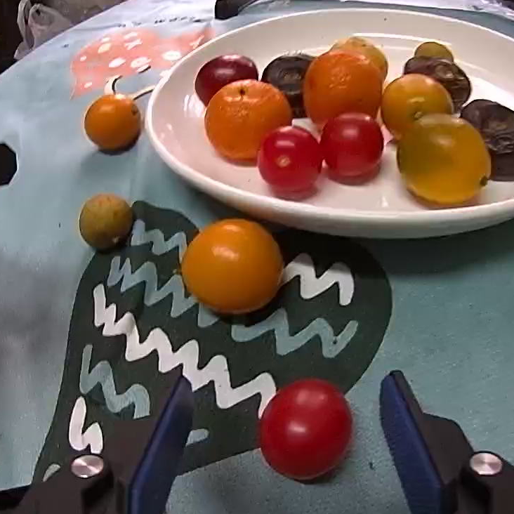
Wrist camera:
Input: Is the breadth of the red tomato near (307,420) smaller than 1 centimeter?
[A] Yes
[B] No
Output: B
Input: Which object, the red tomato near (307,420) or the small orange fruit near (245,110), has more distance to the camera?
[A] the small orange fruit
[B] the red tomato
Output: A
Input: Give me the range from the camera to the white plate.
[A] 96.7 centimeters
[B] 48.9 centimeters
[C] 12.5 centimeters
[D] 24.8 centimeters
Output: D
